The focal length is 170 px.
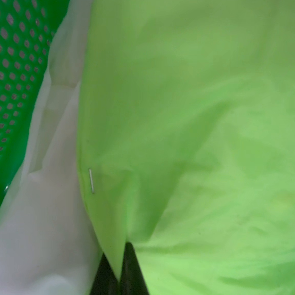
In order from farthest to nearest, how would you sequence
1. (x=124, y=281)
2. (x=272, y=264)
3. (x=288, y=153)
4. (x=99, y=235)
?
(x=272, y=264)
(x=288, y=153)
(x=99, y=235)
(x=124, y=281)

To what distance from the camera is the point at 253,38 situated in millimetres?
100

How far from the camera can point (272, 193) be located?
118 mm

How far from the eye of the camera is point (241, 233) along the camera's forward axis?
120 millimetres

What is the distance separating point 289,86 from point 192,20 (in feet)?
0.202

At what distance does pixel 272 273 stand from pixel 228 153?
0.098 meters

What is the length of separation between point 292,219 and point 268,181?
3.5 cm

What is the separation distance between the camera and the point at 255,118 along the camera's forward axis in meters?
0.105

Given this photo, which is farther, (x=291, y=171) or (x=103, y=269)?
(x=291, y=171)

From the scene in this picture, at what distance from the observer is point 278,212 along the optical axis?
12.4 centimetres

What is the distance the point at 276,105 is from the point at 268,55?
0.025m

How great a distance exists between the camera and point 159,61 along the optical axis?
93 millimetres

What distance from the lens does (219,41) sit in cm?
9.6

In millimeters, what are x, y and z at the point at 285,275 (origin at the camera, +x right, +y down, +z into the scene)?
(96, 86, 141)

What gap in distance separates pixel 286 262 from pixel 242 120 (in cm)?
10.6

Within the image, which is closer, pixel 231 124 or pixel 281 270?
pixel 231 124

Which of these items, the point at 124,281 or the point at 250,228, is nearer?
the point at 124,281

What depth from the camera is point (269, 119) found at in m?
0.106

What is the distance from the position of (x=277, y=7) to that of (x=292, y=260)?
0.503 feet

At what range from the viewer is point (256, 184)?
4.46 inches

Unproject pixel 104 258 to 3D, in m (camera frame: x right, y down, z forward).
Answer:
(-0.020, 0.047, 0.076)

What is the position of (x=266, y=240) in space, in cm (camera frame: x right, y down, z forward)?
(7.6, 5.7, 12.7)

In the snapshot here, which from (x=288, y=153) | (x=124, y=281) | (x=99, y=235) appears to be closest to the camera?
(x=124, y=281)
